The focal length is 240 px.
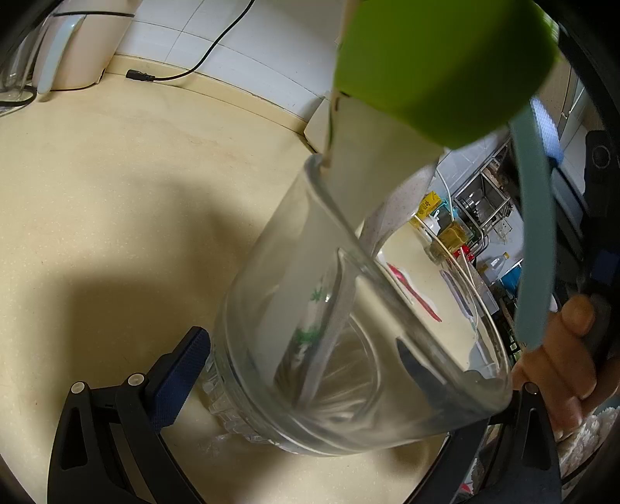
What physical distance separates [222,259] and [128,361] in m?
0.101

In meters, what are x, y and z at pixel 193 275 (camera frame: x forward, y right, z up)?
(0.145, -0.073, -0.008)

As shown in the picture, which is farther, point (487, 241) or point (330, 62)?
point (487, 241)

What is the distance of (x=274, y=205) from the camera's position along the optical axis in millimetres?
266

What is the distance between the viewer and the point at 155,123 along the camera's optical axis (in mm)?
228

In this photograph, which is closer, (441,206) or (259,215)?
(259,215)

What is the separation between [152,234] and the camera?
142 mm

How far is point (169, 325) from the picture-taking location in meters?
0.114

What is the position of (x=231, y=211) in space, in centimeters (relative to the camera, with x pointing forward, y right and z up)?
(21.2, -6.7, 4.7)

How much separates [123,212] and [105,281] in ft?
0.197

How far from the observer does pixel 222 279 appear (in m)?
0.158

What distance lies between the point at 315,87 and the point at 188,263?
0.612 meters

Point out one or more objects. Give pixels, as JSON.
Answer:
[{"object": "clear glass jar", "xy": [349, 330]}]

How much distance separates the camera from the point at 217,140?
0.957 feet

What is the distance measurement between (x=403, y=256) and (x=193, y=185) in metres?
0.382

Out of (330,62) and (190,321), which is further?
(330,62)

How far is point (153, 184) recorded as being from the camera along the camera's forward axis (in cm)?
16.9

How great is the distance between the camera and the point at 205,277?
0.492ft
